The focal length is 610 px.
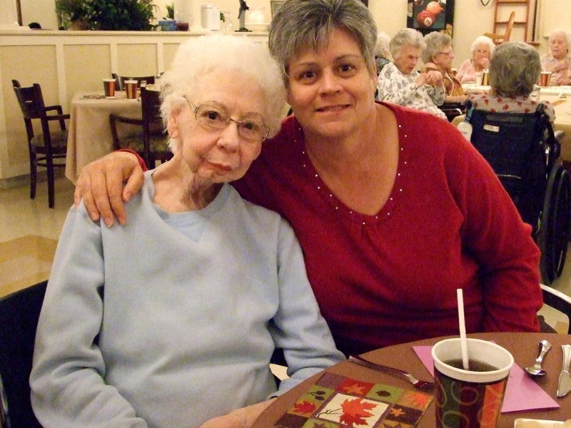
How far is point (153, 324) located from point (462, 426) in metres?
0.67

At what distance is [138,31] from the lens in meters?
6.43

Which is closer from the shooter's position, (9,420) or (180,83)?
(9,420)

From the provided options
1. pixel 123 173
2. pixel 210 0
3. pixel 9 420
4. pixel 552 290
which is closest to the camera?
pixel 9 420

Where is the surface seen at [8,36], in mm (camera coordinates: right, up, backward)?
(-2422, 1555, -5320)

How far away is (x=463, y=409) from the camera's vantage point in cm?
74

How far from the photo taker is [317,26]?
1.35m

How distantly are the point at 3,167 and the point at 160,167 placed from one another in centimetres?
464

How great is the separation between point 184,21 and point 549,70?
413 centimetres

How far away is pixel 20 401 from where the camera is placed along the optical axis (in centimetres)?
119

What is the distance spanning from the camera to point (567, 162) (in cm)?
398

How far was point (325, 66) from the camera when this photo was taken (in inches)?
54.3

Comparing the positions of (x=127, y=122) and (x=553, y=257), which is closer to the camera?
(x=553, y=257)

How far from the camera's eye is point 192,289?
49.4 inches

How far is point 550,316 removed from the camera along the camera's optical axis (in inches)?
121

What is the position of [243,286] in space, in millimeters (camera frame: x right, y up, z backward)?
(-91, -155, -1307)

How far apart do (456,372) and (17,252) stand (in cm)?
375

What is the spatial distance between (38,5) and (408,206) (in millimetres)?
6685

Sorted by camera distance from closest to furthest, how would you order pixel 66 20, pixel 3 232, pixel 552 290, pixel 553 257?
pixel 552 290, pixel 553 257, pixel 3 232, pixel 66 20

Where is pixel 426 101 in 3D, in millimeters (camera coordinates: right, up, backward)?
(1035, 825, -4473)

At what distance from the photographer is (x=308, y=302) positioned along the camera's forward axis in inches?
52.9

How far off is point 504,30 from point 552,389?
31.8ft
